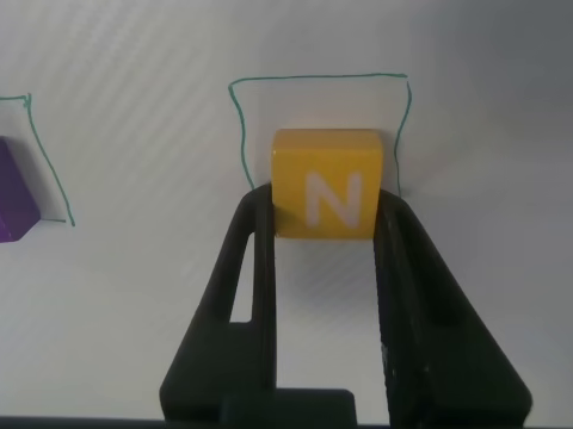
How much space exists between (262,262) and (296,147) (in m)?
0.033

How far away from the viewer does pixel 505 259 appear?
0.138 metres

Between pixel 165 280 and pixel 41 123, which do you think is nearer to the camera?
pixel 41 123

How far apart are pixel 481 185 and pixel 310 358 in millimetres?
99

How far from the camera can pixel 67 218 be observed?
132mm

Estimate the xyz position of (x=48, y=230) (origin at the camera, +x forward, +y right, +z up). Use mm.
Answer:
(135, -83, -6)

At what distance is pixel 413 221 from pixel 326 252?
1.60 inches

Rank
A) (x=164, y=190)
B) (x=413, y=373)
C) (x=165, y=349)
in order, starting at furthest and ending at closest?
(x=165, y=349)
(x=164, y=190)
(x=413, y=373)

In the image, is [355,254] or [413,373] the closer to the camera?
[413,373]

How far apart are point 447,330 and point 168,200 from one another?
3.61 inches

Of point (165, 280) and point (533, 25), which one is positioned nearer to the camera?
point (533, 25)

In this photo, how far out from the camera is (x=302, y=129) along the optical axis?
0.114m

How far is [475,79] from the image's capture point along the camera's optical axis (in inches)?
4.17

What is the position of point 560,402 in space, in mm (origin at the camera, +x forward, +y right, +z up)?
(181, 132, -90)

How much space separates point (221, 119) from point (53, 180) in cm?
5.9

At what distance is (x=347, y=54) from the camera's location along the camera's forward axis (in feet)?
0.339

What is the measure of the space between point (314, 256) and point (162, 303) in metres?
0.063

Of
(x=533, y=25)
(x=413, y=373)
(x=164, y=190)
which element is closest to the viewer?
(x=413, y=373)

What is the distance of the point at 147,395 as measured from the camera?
0.603 feet

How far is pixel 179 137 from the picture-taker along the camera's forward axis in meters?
0.116

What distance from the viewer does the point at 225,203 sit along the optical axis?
0.420ft

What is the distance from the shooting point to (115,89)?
0.359 feet

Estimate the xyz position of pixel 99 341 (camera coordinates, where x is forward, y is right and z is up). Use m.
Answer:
(0.165, -0.080, -0.054)
